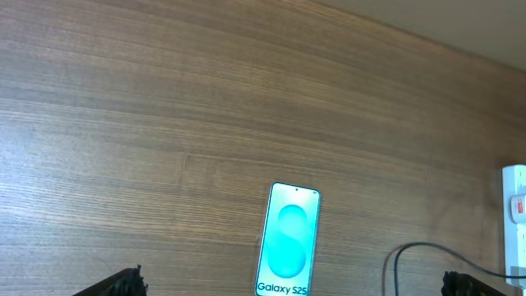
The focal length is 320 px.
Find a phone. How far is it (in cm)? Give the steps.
Position in the image: (290, 235)
Edges: (262, 238), (315, 245)
Size in pixels = √((315 - 262)² + (245 - 238)²) = 53 px
Actual size ≈ 7.2 cm
Distance = focal length × actual size / size in pixels = 320 × 7.2 / 53 = 43.5 cm
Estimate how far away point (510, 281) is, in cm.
52.7
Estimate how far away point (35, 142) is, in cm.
36.0
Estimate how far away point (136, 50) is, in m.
0.414
